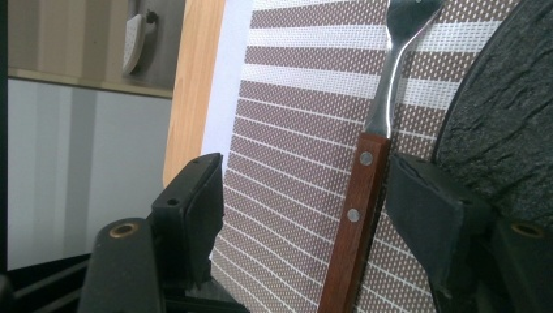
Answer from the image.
<question>What's the distance to the spot at (214, 43) from the camera position?
(A) 244 mm (B) 131 mm</question>
<answer>(A)</answer>
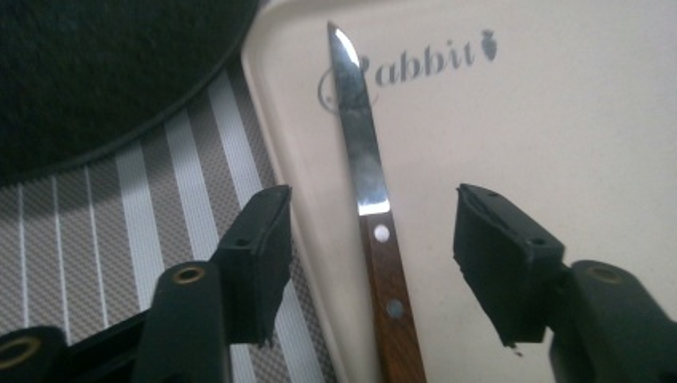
<question>What's the distance to the beige rectangular plastic tray at (561, 120) from the camera position?
(A) 77 mm (B) 35 mm (C) 368 mm (D) 168 mm</question>
<answer>(D)</answer>
